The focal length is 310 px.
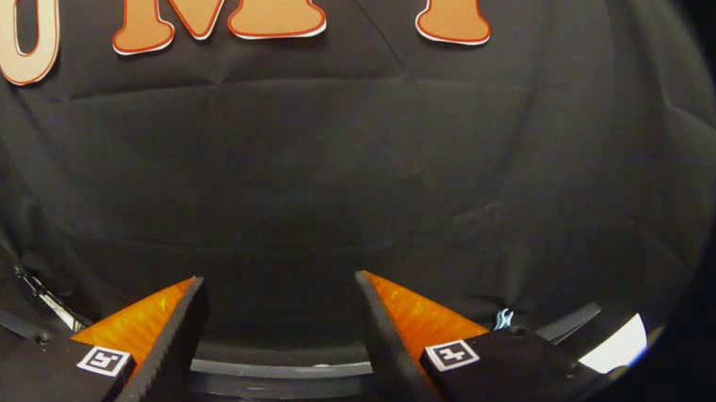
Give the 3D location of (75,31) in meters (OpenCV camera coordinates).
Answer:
(-0.479, -0.339, 0.281)

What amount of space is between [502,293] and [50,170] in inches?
54.70

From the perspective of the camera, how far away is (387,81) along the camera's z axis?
463mm

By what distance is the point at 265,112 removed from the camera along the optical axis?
0.450m

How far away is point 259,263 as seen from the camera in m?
0.631

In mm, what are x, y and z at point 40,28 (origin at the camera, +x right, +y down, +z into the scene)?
(-587, -373, 244)

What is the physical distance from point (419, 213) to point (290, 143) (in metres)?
0.313

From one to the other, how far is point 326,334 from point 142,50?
92.5cm

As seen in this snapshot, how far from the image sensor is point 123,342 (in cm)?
7.2

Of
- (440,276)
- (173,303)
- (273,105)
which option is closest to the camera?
(173,303)

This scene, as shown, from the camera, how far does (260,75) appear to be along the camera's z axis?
0.413 metres

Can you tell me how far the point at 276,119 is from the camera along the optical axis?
0.460 m

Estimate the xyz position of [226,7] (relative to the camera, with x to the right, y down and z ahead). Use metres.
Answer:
(-0.177, -0.327, 0.336)

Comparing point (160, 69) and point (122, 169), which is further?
point (122, 169)

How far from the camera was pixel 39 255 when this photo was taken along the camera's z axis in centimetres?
56.8

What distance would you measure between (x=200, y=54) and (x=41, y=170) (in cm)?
54.0

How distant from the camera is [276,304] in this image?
2.365 ft

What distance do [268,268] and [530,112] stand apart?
2.257 feet

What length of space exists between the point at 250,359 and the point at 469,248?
0.736m

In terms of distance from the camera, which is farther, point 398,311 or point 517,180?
point 517,180

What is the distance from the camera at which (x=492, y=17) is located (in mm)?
434

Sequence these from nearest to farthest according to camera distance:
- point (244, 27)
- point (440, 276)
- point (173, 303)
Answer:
point (173, 303), point (244, 27), point (440, 276)

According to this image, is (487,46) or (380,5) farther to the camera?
(487,46)
